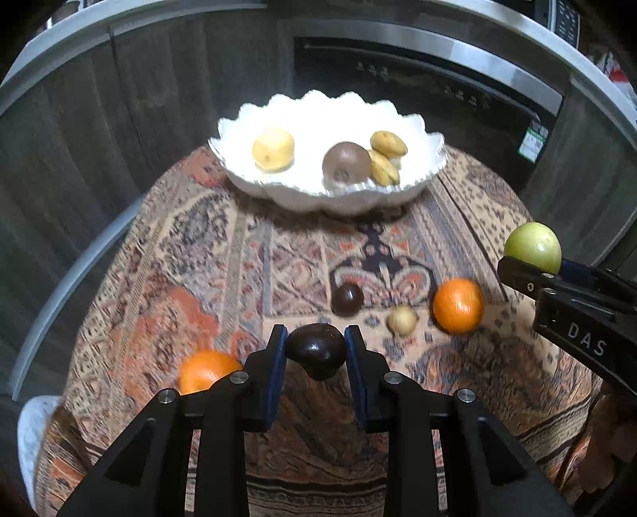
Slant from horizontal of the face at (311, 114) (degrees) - 42 deg
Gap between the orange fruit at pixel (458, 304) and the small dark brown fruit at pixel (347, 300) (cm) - 6 centimetres
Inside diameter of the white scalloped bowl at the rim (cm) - 27 centimetres
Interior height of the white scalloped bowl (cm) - 6 centimetres
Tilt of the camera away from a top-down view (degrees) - 38 deg
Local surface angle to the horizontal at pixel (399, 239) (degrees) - 0 deg
